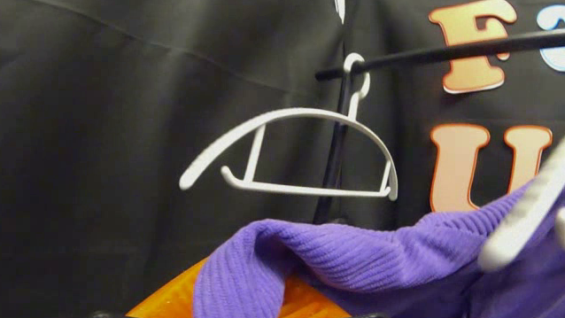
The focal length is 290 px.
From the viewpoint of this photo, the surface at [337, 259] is 0.10m away.
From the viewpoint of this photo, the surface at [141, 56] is 0.36m away.
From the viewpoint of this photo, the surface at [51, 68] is 0.25m away.
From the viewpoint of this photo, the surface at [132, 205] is 0.38m away.
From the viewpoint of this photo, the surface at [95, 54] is 0.30m away.
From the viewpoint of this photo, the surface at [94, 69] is 0.30m away.
